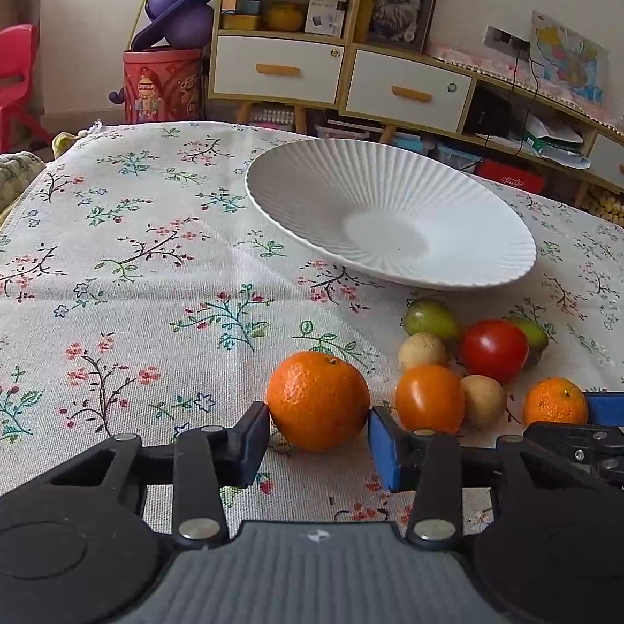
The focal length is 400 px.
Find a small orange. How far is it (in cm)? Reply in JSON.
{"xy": [317, 398], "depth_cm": 13.7}
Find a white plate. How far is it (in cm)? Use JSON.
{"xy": [394, 214], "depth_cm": 31.4}
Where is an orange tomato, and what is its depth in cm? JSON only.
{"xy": [430, 395], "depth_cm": 16.6}
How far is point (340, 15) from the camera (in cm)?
94.2
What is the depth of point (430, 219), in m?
0.312
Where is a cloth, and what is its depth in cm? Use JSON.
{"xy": [132, 296], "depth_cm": 20.6}
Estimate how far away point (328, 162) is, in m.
0.318
